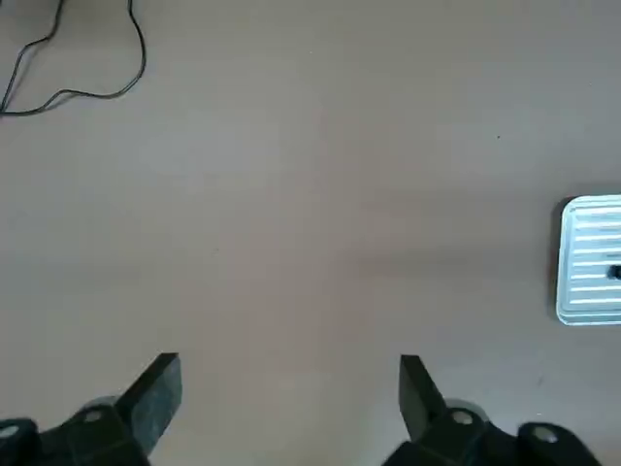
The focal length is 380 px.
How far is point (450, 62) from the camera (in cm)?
52.5
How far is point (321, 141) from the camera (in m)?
0.550
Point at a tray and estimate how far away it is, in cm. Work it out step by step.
Location: (588, 259)
Edges: (587, 195), (587, 325)
Span in the image = 325 - 195 = 130 px
Real span ≈ 20.0 cm
Distance = focal length · real span / span in the image = 380 · 20.0 / 130 = 58.5 cm
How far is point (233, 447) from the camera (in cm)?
64.5
